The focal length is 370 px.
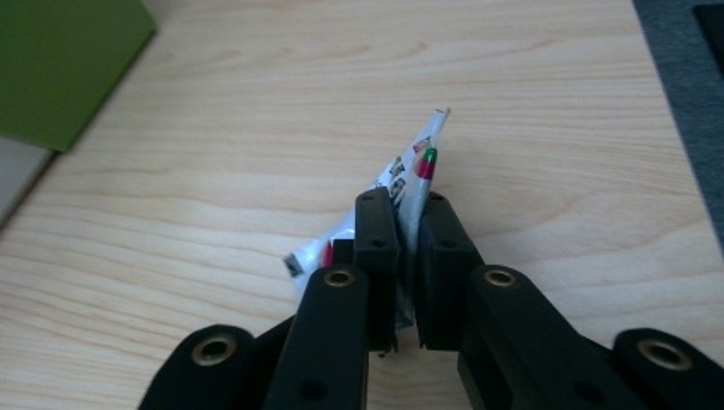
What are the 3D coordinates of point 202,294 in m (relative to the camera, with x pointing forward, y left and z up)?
(0.144, 0.062, -0.034)

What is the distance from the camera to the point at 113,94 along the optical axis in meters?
0.23

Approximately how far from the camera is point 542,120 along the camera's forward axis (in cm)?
16.2

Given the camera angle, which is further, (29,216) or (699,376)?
(29,216)

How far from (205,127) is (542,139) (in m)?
0.17

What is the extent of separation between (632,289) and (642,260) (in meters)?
0.01

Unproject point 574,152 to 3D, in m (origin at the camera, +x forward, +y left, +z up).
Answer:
(0.151, -0.087, 0.022)

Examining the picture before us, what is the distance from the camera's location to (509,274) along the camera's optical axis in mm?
73

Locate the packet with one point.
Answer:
(412,183)

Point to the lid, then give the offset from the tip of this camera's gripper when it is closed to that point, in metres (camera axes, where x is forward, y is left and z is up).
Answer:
[58,65], offset (0.084, 0.170, 0.083)

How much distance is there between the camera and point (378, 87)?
192mm

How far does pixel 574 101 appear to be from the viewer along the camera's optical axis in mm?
165

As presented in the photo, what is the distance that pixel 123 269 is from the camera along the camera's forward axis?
0.16 metres

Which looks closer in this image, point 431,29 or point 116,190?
point 116,190

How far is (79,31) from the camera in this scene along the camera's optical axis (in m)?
0.21

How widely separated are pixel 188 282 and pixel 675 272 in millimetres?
173

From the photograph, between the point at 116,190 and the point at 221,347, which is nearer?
the point at 221,347

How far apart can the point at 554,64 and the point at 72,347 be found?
24.2 centimetres

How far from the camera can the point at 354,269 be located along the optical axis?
7.4 centimetres
